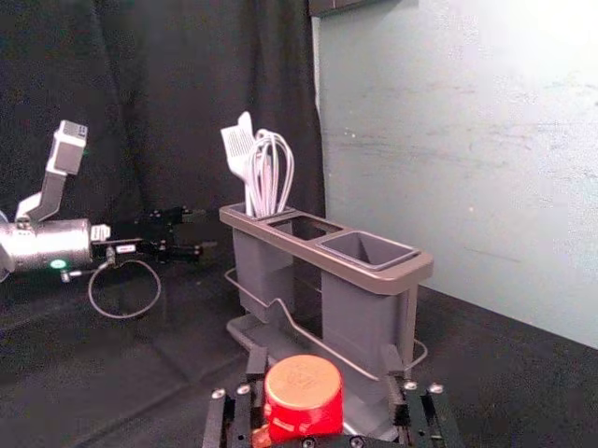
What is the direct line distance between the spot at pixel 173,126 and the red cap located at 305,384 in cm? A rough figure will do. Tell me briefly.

About 88 centimetres.

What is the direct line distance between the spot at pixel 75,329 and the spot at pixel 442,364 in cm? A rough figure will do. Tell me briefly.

About 45 centimetres.

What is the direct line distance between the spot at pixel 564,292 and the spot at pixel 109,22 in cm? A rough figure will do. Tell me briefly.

About 106 centimetres.

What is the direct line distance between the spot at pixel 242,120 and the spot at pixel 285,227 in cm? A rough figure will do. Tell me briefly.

About 15 centimetres.

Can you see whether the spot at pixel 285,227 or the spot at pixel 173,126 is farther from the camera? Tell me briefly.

The spot at pixel 173,126, it's more distant.

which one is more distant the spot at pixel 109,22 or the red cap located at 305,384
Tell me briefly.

It would be the spot at pixel 109,22.

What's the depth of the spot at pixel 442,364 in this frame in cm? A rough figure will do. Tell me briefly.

I'd say 40 centimetres.

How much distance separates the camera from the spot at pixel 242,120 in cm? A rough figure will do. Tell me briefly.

The camera is 42 centimetres from the spot at pixel 242,120.

